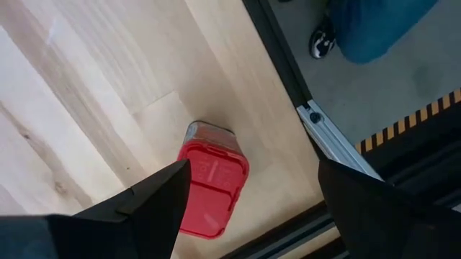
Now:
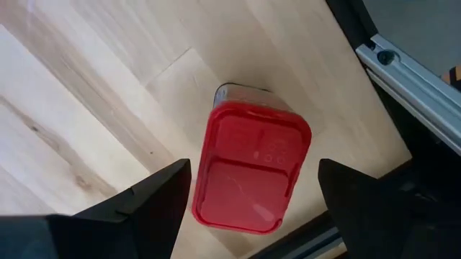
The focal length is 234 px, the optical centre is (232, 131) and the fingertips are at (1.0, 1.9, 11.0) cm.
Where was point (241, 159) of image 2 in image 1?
[200, 181]
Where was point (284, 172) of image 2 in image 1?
[229, 193]
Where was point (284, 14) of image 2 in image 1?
[245, 74]
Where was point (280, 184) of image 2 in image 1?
[225, 201]
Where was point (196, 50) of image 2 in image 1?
[177, 92]
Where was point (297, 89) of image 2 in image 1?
[252, 131]
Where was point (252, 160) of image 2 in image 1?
[207, 182]
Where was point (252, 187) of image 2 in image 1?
[205, 201]
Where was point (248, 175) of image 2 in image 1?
[203, 193]
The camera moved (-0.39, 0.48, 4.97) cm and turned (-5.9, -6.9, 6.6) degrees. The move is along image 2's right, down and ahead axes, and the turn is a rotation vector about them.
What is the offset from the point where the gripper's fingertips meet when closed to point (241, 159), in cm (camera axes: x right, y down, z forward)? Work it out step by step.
In image 1: (200, 181)
Lens distortion: small
Corrected for the turn = (200, 181) rotated by (5.9, 6.9, -6.6) degrees = (233, 158)
Shift in x = 233 − 241 = -8 px, too small to triangulate
Estimated depth ≈ 10.5 cm
Right of the camera = (x − centre x) × depth ÷ focal length = (241 − 232) × 10.5 ÷ 234 = 0.4 cm
Down from the camera = (y − centre y) × depth ÷ focal length = (159 − 131) × 10.5 ÷ 234 = 1.3 cm
From the fingertips = (right, down, depth) − fingertips = (0.4, 1.3, 10.5) − (1.0, 1.9, 11.0) = (-0.6, -0.6, -0.5) cm
Would the fingertips close on that exact spot? yes
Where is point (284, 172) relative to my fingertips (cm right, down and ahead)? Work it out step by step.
In image 1: (229, 193)
Lens distortion: small
Corrected for the turn = (229, 193) rotated by (5.9, 6.9, -6.6) degrees = (263, 167)
Shift in x = 263 − 284 = -21 px
Pixels from centre = 263 − 232 = 31 px
Depth = (focal length × move right − pixels from centre × move ahead) ÷ shift = (234 × (-0.39) − 31 × 4.97) ÷ (-21) = (-91.26 − 154.07) ÷ (-21) = -245.33 ÷ (-21) = 11.7 cm
Right of the camera = (x − centre x) × depth ÷ focal length = (284 − 232) × 11.7 ÷ 234 = 2.6 cm
Down from the camera = (y − centre y) × depth ÷ focal length = (172 − 131) × 11.7 ÷ 234 = 2.0 cm
From the fingertips = (right, down, depth) − fingertips = (2.6, 2.0, 11.7) − (1.0, 1.9, 11.0) = (1.6, 0.1, 0.7) cm
Would the fingertips close on that exact spot? maybe
